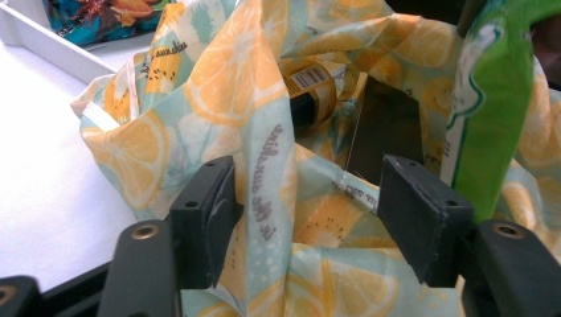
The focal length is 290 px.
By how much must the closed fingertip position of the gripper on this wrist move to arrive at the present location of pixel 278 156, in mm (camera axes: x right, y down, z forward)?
(-10, -8, -29)

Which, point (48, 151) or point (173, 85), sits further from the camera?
point (48, 151)

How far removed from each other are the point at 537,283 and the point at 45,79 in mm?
321

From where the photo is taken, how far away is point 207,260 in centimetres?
6.8

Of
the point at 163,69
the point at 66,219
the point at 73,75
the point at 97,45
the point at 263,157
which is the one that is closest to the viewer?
the point at 263,157

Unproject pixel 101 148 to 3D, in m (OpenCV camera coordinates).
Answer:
(-0.072, -0.004, 0.115)

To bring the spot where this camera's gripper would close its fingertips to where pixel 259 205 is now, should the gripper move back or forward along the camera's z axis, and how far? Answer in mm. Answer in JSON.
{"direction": "back", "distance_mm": 32}

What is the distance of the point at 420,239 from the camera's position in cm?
7.4

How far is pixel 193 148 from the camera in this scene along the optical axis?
0.311 feet

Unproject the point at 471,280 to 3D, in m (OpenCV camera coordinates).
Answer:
(0.043, 0.028, 0.064)

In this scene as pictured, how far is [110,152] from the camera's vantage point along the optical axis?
0.380 feet

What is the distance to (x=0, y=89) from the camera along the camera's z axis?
22.1cm

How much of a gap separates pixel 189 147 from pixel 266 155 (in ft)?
0.09

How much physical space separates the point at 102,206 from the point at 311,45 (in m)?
0.17

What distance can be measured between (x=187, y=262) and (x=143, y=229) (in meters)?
0.01

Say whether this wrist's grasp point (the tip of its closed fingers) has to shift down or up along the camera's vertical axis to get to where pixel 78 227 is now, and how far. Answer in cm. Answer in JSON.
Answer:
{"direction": "down", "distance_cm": 3.2}

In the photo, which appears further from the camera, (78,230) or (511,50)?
(78,230)

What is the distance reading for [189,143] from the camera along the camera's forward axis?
0.10 metres

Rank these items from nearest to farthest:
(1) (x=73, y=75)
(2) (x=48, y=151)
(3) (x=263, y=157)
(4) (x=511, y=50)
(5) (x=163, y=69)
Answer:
(3) (x=263, y=157) → (4) (x=511, y=50) → (5) (x=163, y=69) → (2) (x=48, y=151) → (1) (x=73, y=75)

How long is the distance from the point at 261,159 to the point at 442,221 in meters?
0.05

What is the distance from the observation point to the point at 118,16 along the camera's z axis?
11.03 inches

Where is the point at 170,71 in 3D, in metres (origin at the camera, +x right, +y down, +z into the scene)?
(-0.054, -0.042, 0.139)

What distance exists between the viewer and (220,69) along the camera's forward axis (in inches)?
3.63

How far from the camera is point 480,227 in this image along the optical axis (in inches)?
2.48

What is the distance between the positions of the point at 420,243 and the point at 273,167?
0.144 ft

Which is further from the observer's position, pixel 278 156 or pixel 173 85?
pixel 173 85

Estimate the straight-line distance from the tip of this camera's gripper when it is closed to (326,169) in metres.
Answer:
0.01
